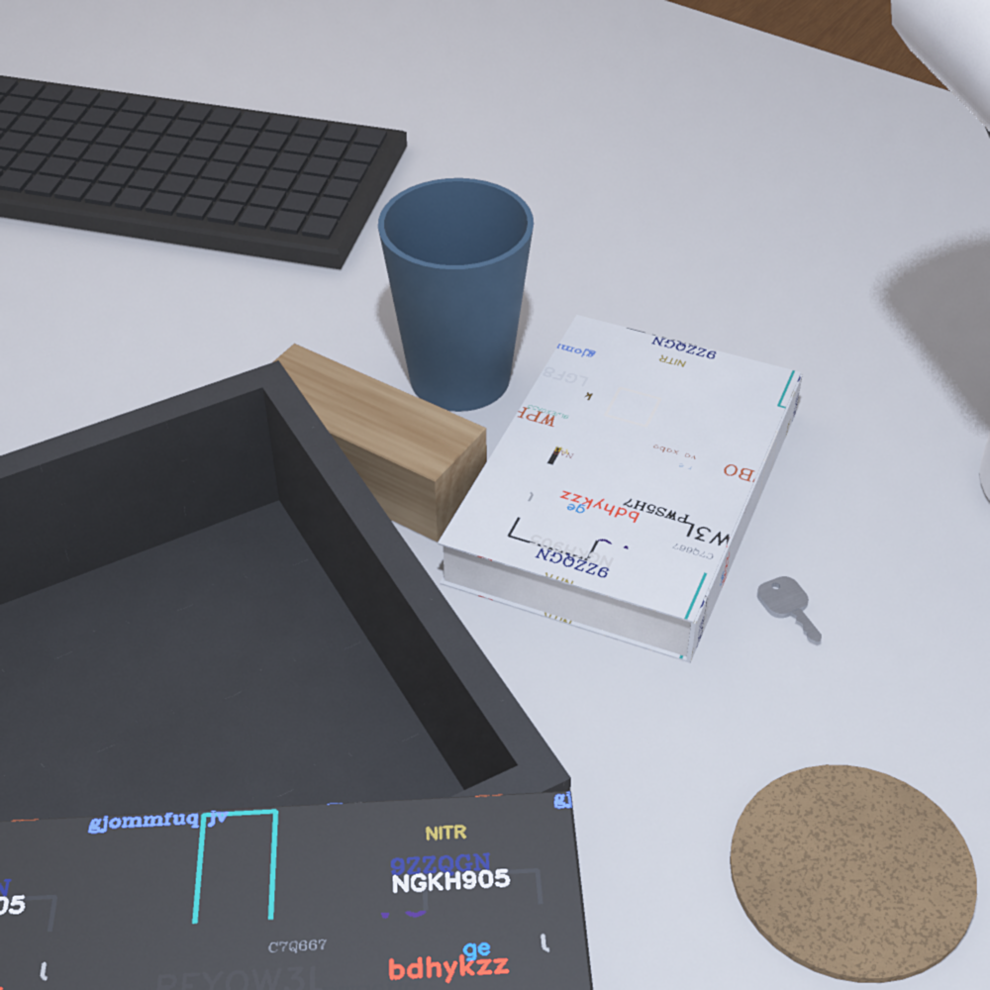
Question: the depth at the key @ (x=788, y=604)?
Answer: 0.699 m

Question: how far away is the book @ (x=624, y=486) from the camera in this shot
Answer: 0.718 m

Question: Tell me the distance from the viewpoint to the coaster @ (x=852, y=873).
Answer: 0.602 m

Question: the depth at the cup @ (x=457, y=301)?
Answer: 0.734 m

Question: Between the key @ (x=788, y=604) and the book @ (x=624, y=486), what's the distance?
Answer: 0.092 m

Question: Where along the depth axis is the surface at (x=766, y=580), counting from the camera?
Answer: 0.714 m

